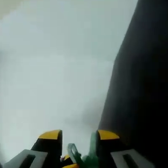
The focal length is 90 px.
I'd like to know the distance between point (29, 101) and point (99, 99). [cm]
Approximately 60.0 cm.
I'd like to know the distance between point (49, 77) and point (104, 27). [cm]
Approximately 53.9 cm.
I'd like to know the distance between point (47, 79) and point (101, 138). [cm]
Approximately 66.4 cm.
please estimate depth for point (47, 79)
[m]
Approximately 0.663 m.
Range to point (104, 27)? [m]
Approximately 0.266 m.
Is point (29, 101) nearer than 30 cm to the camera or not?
No.
